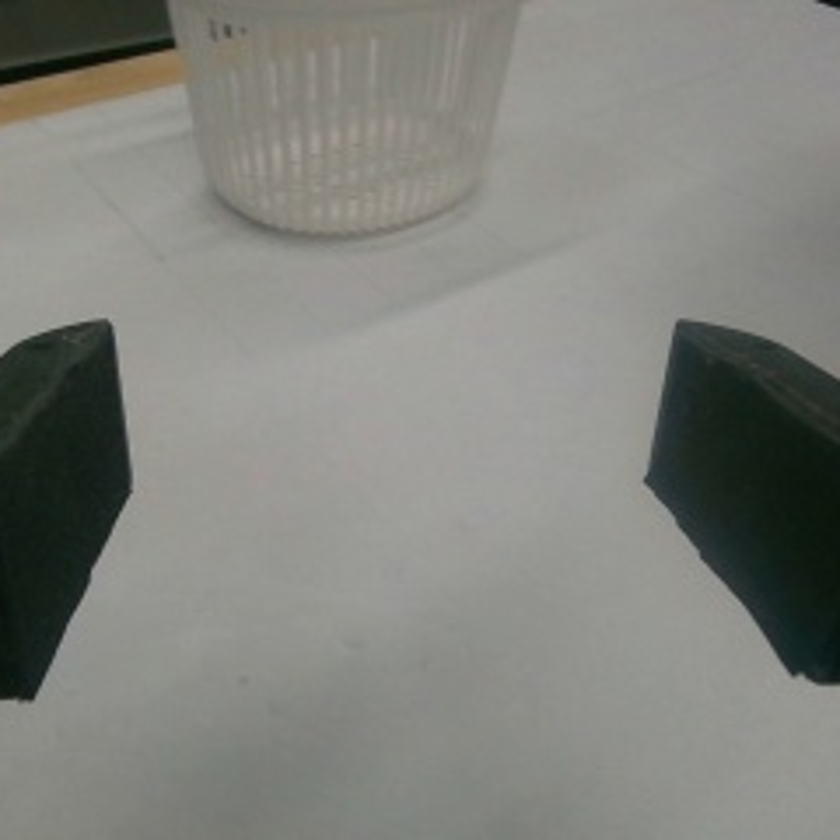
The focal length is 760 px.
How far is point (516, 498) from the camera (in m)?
0.220
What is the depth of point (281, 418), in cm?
24.1
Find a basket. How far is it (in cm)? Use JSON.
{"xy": [351, 106], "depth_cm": 27.0}
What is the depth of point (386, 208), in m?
0.305
